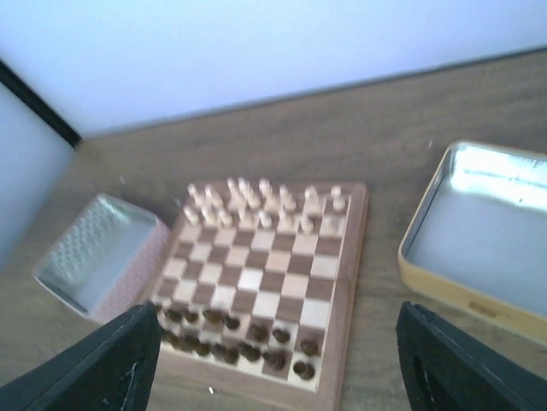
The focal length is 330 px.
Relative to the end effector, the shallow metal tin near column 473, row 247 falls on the right.
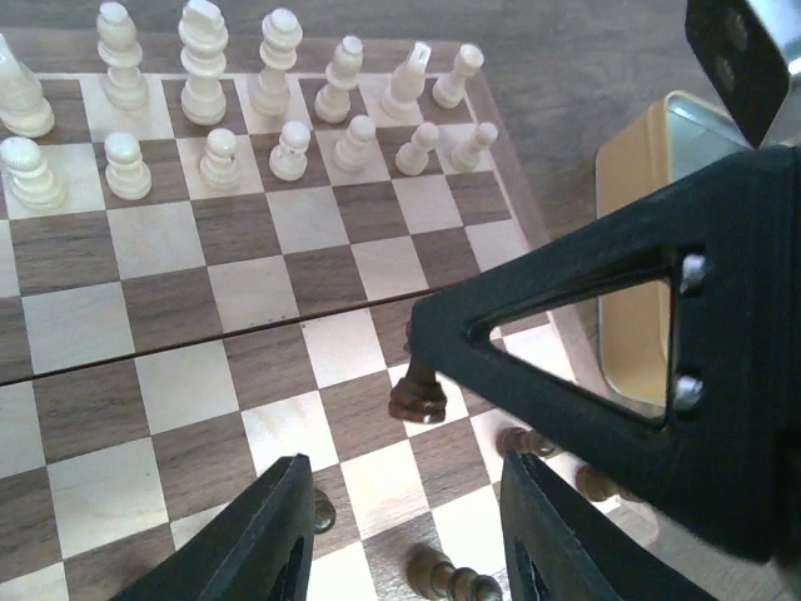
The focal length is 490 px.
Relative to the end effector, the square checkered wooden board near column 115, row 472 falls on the left.
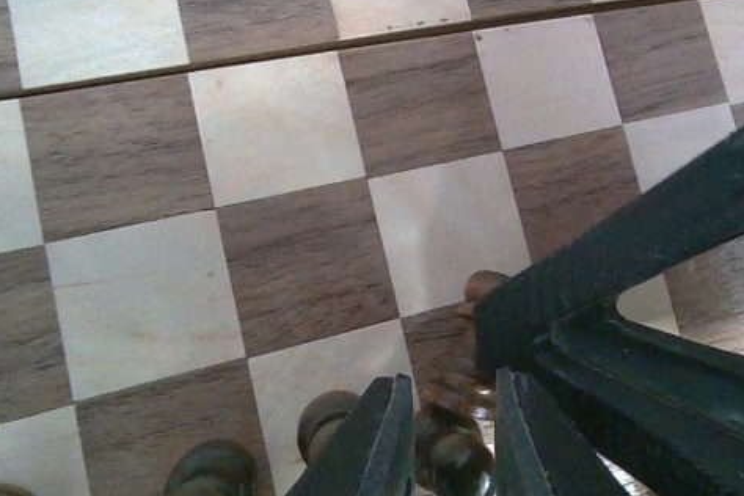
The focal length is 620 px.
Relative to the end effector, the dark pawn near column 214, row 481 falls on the left.
